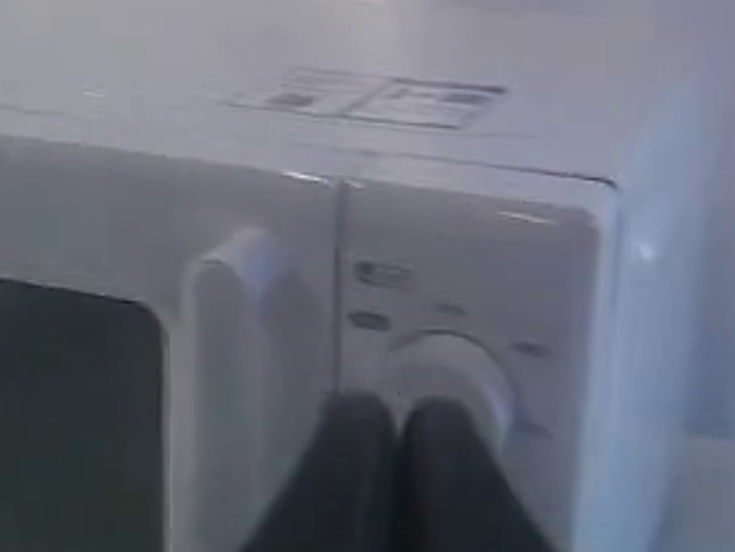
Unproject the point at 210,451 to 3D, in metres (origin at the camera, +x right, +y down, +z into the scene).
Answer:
(-0.049, 0.055, 0.416)

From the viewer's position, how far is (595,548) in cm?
42.4

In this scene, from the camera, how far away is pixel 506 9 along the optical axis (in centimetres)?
77.0

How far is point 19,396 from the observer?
0.47 meters

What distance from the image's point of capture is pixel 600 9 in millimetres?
748

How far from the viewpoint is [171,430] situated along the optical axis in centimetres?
43.2

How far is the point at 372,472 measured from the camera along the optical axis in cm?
10.1

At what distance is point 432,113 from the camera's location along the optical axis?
453 millimetres

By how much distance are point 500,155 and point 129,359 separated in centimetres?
14.4

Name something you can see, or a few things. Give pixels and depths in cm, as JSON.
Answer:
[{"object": "microwave", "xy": [139, 338], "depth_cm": 43.5}]

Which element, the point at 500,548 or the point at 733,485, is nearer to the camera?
the point at 500,548

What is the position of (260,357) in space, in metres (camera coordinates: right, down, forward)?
(-0.033, 0.024, 0.399)

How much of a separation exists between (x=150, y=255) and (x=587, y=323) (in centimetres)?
14.0

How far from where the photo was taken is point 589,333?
0.37 metres

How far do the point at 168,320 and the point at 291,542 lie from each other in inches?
13.14

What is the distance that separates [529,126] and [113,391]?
169 millimetres

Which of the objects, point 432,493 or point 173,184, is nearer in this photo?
point 432,493
